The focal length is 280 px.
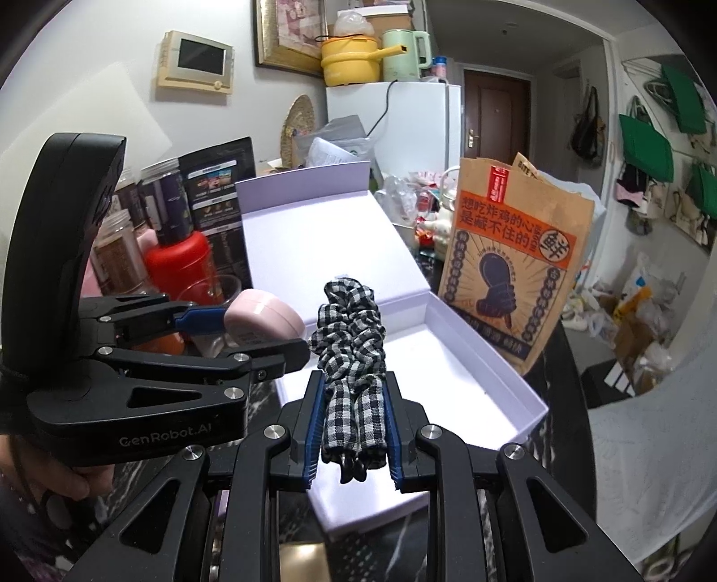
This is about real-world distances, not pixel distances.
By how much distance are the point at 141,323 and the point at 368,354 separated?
0.13m

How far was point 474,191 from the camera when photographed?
0.839 ft

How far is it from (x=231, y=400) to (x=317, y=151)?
2.010ft

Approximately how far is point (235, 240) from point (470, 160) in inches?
14.44

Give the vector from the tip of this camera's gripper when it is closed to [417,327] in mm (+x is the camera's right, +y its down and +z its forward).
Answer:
(90, -5, 256)

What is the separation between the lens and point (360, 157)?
56.9cm

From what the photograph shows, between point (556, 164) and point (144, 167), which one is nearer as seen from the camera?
point (144, 167)

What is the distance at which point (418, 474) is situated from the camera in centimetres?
6.3

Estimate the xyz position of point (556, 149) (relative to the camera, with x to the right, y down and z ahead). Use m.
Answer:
(2.075, -1.591, 1.898)

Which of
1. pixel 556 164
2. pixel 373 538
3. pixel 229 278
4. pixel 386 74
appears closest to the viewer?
pixel 373 538

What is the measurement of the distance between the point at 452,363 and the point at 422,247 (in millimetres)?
310

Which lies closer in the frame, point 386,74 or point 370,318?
point 370,318

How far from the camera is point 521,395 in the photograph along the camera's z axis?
0.23 metres

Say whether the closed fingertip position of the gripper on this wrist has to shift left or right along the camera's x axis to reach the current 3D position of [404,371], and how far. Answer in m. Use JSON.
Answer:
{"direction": "right", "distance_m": 0.062}

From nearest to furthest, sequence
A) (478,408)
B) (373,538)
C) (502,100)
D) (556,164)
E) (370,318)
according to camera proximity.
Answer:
(370,318)
(373,538)
(478,408)
(556,164)
(502,100)

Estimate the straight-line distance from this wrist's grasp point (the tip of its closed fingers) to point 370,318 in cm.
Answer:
3.2

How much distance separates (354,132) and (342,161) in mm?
91

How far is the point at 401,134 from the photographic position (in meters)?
0.86

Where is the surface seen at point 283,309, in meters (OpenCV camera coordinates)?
(-0.038, 0.002, 0.148)

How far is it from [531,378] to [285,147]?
0.70 meters

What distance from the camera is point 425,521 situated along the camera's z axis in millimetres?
181

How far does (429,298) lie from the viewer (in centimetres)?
36.3

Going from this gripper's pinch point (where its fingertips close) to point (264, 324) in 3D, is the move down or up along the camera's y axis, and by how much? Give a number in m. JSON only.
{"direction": "up", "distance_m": 0.027}

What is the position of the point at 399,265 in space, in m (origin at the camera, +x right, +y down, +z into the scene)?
(0.065, -0.055, 0.375)

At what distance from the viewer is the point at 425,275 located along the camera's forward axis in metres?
0.51

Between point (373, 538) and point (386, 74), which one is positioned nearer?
point (373, 538)

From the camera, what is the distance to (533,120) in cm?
233.1
